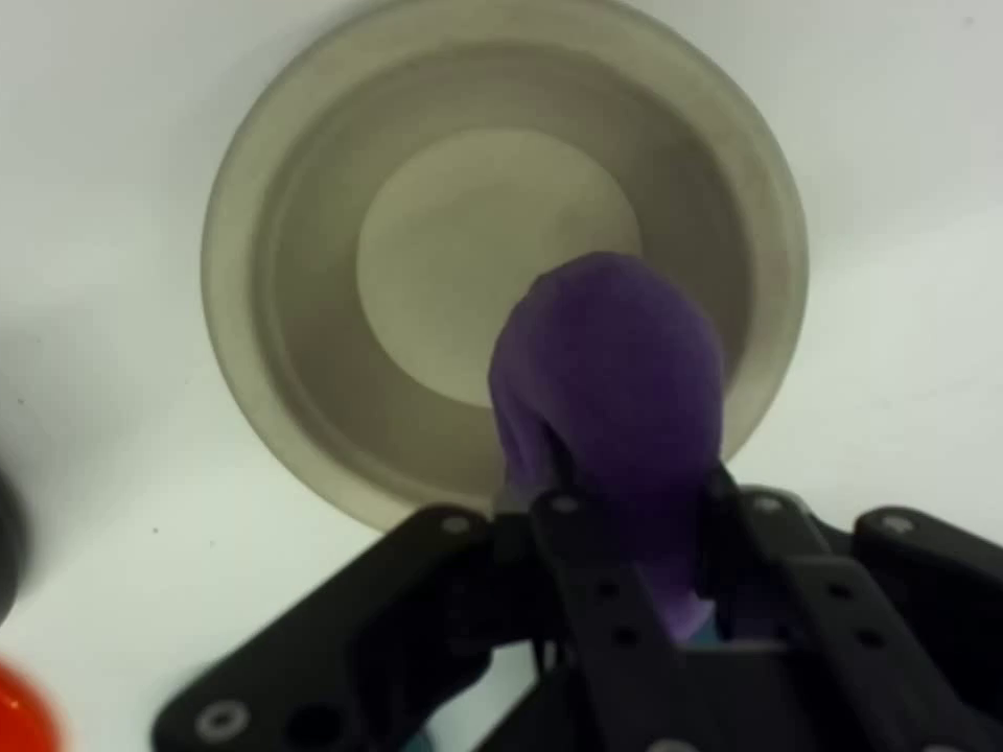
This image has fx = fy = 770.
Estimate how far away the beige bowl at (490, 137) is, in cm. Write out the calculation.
True span ~ 15.6 cm
Edge pixels: (206, 312), (788, 174)
Span in the image = sqrt((788 - 206)**2 + (312 - 174)**2) = 598 px
Distance from the camera = focal length * true span / span in the image = 770 * 15.6 / 598 = 20.1 cm
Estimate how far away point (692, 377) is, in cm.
14.4
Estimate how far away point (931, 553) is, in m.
0.11
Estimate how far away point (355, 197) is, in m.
0.22
